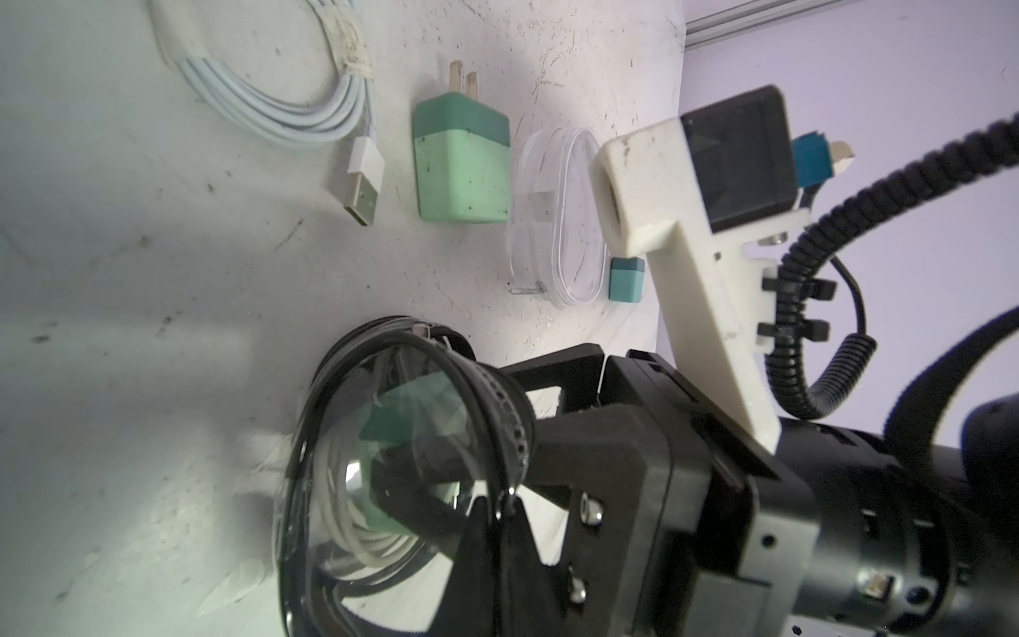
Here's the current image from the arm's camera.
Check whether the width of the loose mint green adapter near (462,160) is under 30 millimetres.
No
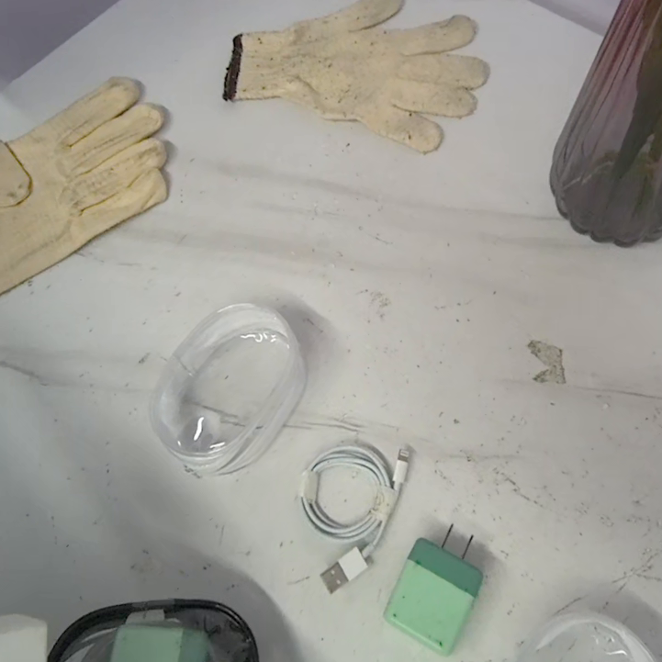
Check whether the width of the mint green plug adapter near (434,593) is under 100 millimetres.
Yes
